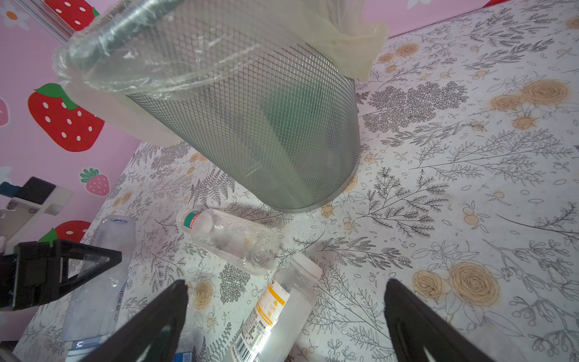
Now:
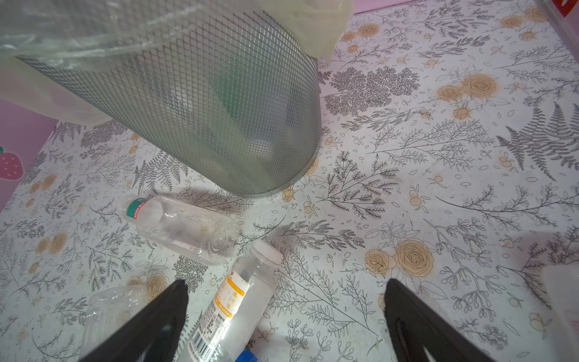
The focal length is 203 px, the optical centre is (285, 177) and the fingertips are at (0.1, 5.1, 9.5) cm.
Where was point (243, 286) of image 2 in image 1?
[283, 295]
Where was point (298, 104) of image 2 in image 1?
[336, 122]
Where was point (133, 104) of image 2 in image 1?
[201, 125]
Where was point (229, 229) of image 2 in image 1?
[270, 242]
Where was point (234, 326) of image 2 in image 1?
[273, 338]
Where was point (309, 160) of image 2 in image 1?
[348, 176]
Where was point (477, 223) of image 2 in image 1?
[557, 246]
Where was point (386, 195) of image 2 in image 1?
[435, 213]
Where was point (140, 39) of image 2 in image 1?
[213, 74]
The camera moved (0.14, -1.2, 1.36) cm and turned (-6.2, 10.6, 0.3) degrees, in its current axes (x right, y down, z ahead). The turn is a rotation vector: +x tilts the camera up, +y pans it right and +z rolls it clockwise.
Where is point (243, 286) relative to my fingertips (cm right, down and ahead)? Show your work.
Same point in image 1: (283, 295)
Lens distortion: small
Corrected for the turn = (283, 295) rotated by (6.2, -10.6, -0.3) degrees = (247, 269)
Shift in y = 269 − 286 = -17 px
Pixels from centre = 269 − 177 = 92 px
Depth = (focal length × move down − pixels from centre × move ahead) ÷ shift = (203 × (-1.2) − 92 × 1.36) ÷ (-17) = (-243.6 − 125.12) ÷ (-17) = -368.72 ÷ (-17) = 21.7 cm
Right of the camera ≈ -4.6 cm
Down from the camera ≈ 10.8 cm
Offset = (right, down, depth) − fingertips = (-4.6, 10.8, 21.7) − (0.1, 5.1, 9.5) = (-4.7, 5.7, 12.2) cm
Between the fingers? no
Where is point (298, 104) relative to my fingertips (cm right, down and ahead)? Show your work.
Same point in image 1: (336, 122)
Lens distortion: small
Corrected for the turn = (336, 122) rotated by (6.2, -10.6, -0.3) degrees = (298, 99)
Shift in y = 99 − 104 = -5 px, too small to triangulate
Depth ≈ 20.7 cm
Right of the camera ≈ 1.2 cm
Down from the camera ≈ -6.9 cm
Offset = (right, down, depth) − fingertips = (1.2, -6.9, 20.7) − (0.1, 5.1, 9.5) = (1.1, -12.0, 11.2) cm
Between the fingers? no
